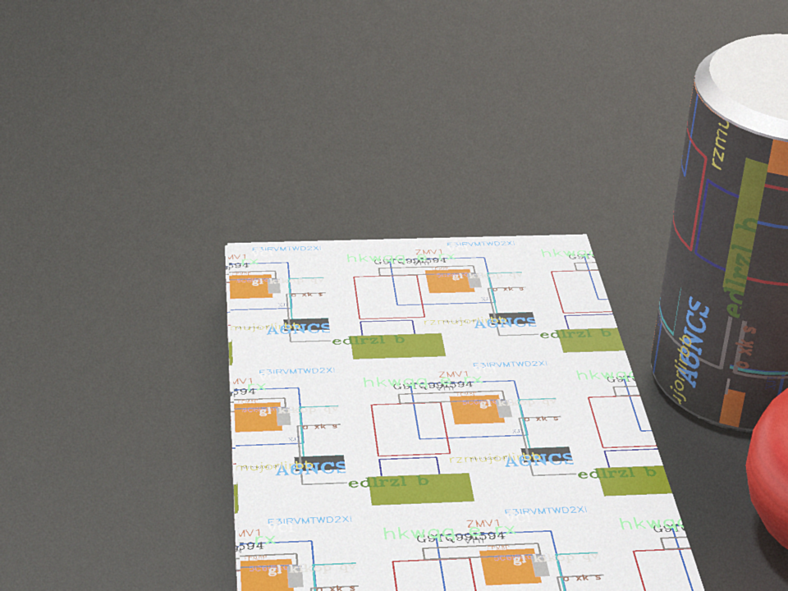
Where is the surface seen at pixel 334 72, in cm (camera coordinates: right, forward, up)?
(-2.7, 79.3, 10.1)

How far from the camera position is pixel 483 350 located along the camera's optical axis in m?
0.599

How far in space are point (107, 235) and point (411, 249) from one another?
4.86 inches

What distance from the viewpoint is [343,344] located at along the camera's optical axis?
1.967ft

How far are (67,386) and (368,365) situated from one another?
0.347 ft

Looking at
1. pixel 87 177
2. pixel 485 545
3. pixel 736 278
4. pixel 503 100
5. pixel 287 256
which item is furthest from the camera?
pixel 503 100

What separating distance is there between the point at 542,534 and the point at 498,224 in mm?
198

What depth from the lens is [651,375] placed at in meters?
0.623

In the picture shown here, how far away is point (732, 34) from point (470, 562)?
0.406m

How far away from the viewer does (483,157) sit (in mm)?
739

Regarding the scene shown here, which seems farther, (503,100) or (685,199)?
(503,100)

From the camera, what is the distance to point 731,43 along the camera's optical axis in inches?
22.35

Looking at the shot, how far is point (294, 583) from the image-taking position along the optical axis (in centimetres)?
50.7

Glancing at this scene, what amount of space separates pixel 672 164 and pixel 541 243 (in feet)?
0.369

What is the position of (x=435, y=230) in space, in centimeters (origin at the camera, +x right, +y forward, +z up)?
(1.6, 69.3, 2.6)

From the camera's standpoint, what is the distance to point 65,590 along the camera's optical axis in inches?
20.79

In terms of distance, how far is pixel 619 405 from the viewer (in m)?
0.578

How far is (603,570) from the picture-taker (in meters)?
0.516

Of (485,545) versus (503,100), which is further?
(503,100)

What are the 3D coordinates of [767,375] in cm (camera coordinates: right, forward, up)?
(12.3, 58.0, -2.6)

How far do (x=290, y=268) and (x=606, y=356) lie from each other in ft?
0.391

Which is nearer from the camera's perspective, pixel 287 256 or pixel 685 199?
pixel 685 199

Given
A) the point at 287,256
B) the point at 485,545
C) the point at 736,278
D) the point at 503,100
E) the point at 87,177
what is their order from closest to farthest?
the point at 485,545 < the point at 736,278 < the point at 287,256 < the point at 87,177 < the point at 503,100
